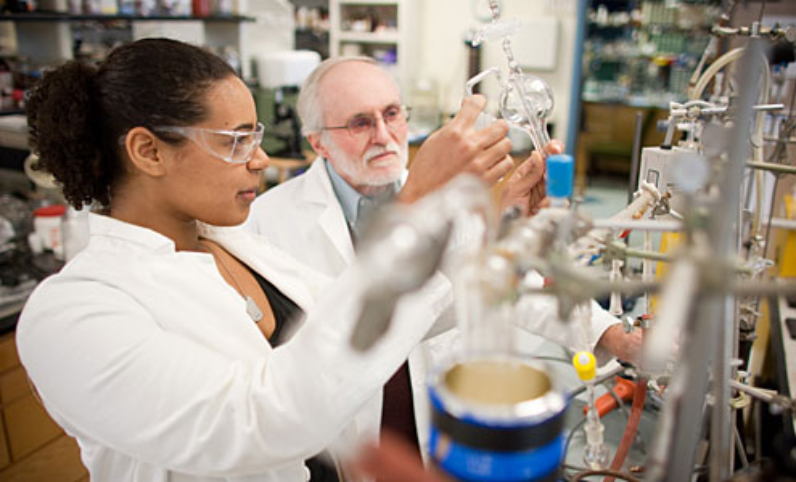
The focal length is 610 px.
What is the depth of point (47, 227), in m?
2.391
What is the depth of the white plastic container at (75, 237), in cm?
241.8
